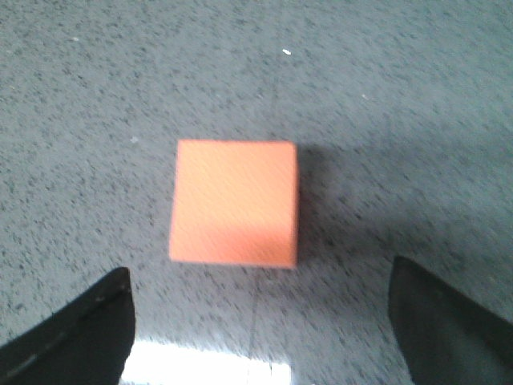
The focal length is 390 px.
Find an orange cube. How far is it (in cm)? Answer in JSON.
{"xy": [236, 204], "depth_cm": 19.4}
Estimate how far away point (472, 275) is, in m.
0.230
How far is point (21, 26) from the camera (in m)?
0.309
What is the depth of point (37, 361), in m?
0.070
